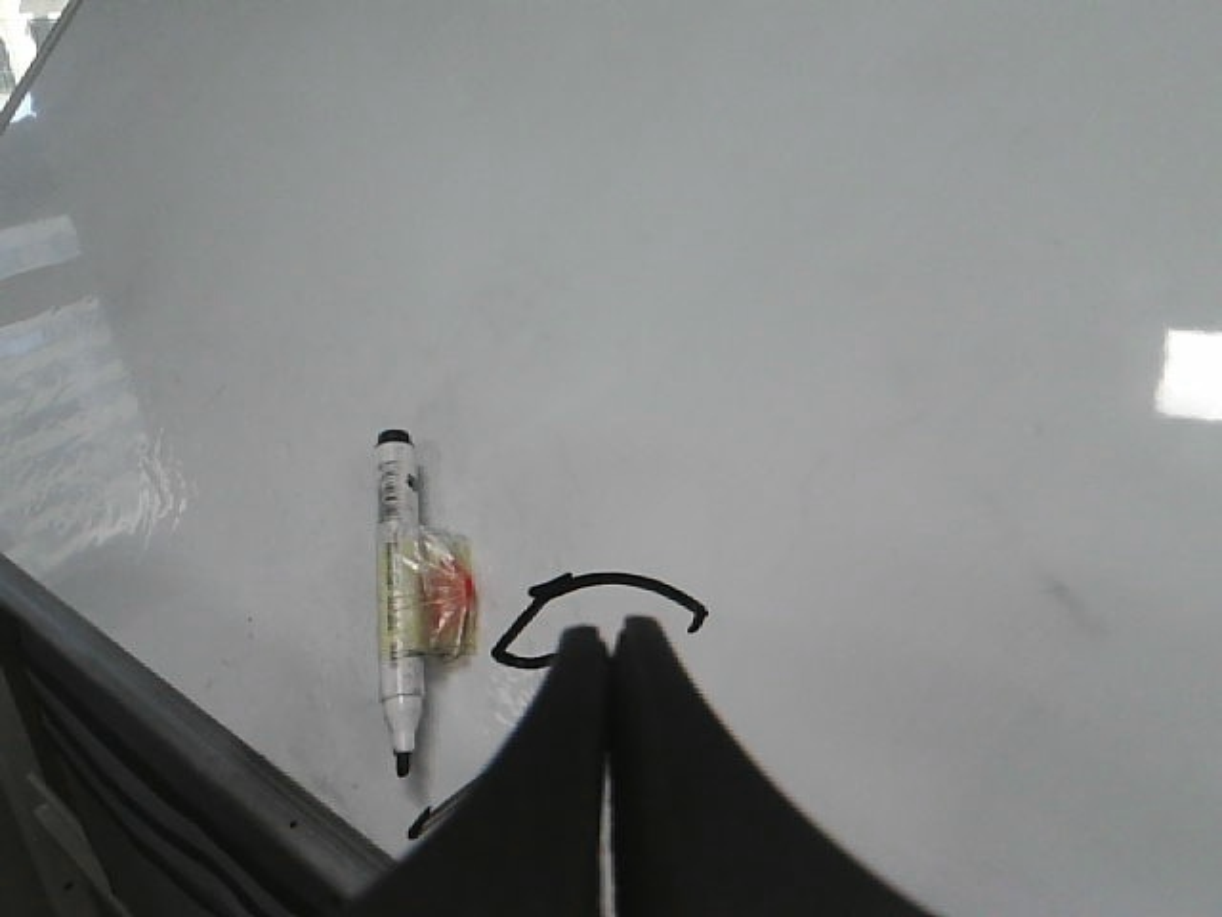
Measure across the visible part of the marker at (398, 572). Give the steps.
Physical size ≈ 12.8 cm
Edge pixels: (394, 430), (404, 774)
Apparent size = sqrt((404 - 394)^2 + (774 - 430)^2) = 344 px
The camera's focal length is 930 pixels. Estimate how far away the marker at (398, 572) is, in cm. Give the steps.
Distance = focal length * physical size / apparent size = 930 * 12.8 / 344 = 34.6 cm
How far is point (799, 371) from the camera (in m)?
0.311
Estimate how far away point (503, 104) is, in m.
0.439
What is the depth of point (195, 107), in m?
0.600
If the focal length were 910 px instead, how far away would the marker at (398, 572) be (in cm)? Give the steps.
Distance = focal length * physical size / apparent size = 910 * 12.8 / 344 = 33.9 cm
